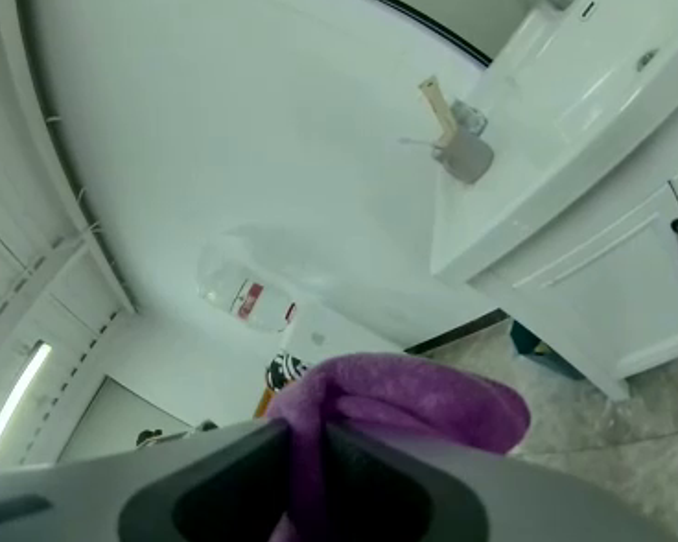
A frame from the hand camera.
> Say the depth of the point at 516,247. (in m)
Roughly 0.394 m.
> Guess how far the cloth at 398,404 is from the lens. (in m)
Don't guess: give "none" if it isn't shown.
Roughly 0.106 m.
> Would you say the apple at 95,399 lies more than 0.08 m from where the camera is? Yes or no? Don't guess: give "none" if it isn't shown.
none
